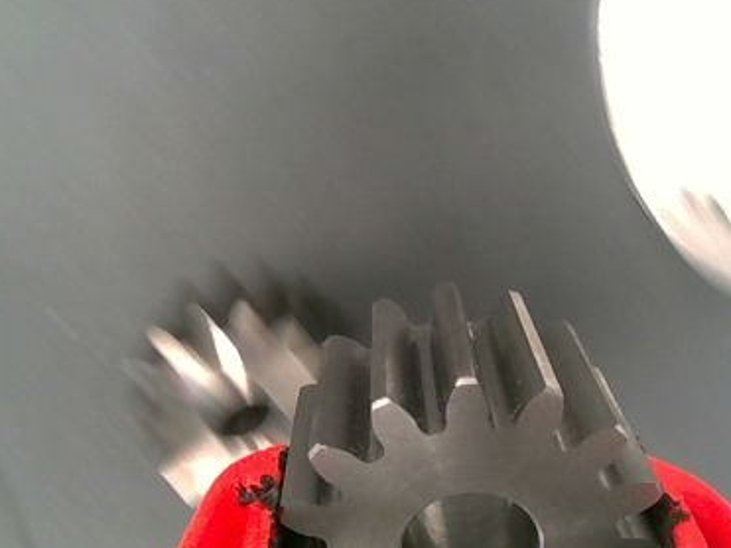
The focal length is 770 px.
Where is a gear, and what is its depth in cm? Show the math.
Pixel: (471, 483)
Edge pixels: (286, 484), (657, 484)
Apparent size = 657 - 286 = 371 px
Real size ≈ 3.8 cm
Depth = focal length × real size / apparent size = 770 × 3.8 / 371 = 7.9 cm
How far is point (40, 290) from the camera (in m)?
0.188
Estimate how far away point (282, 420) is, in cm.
17.4
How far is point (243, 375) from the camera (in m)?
0.168
